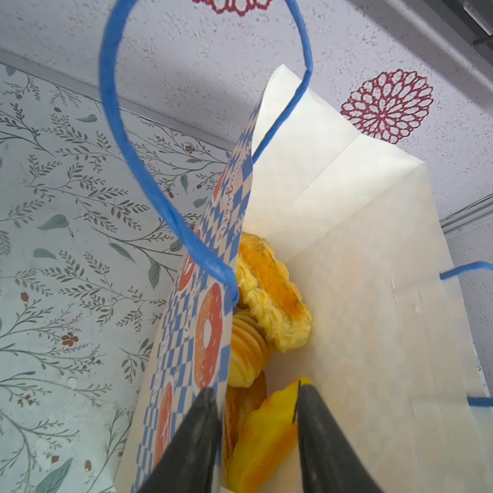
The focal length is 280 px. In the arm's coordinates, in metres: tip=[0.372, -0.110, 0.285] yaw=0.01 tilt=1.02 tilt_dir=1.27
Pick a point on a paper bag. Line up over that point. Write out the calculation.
Paper bag: at (343, 213)
Spot straight below the gripper: (144, 401)
Gap right in the picture ≈ 0.148 m
Gap up in the picture ≈ 0.169 m
Picture right, in the arm's axes = (cos(yaw), sin(yaw)) = (cos(0.01), sin(0.01)) = (1.000, 0.010)
Picture up, in the arm's axes = (-sin(yaw), cos(yaw)) = (-0.010, 1.000)
Move = gap right * picture right + gap up * picture up = 0.148 * (1.000, 0.010) + 0.169 * (-0.010, 1.000) = (0.146, 0.170) m
New position = tip + move = (0.372, -0.110) + (0.146, 0.170) = (0.518, 0.060) m
Length of the move = sqrt(0.146^2 + 0.170^2) = 0.224 m
Already lined up (within 0.02 m)? 0.224 >= 0.02, so no
